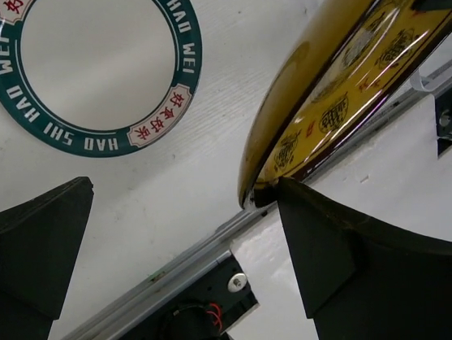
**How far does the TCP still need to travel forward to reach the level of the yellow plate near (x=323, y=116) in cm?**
Approximately 3.4 cm.

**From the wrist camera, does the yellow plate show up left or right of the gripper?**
The answer is right.

